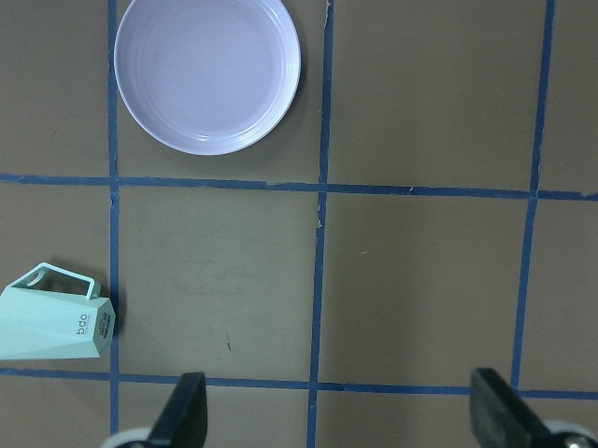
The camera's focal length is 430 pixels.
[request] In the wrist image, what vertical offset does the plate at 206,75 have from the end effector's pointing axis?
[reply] up 18.8 cm
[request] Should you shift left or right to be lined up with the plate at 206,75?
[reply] left
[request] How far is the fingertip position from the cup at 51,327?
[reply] 40.2 cm
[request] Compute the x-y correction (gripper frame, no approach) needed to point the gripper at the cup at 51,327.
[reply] left 27.5 cm, down 8.1 cm
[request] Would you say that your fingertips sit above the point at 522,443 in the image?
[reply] yes
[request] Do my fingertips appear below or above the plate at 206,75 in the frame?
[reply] below
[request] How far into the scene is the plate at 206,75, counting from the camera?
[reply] 48.5 cm
